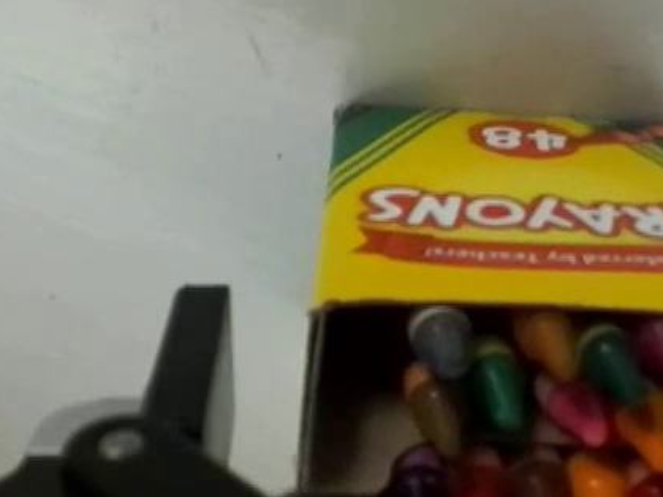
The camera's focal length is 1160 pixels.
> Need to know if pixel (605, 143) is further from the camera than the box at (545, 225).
Yes.
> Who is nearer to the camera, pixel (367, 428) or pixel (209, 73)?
pixel (367, 428)
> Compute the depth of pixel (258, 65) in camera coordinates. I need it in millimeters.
235
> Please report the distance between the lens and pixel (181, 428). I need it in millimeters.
126
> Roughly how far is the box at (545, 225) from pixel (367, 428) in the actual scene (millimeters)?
47
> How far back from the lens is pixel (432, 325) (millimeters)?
162
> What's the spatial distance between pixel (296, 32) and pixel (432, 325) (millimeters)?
91
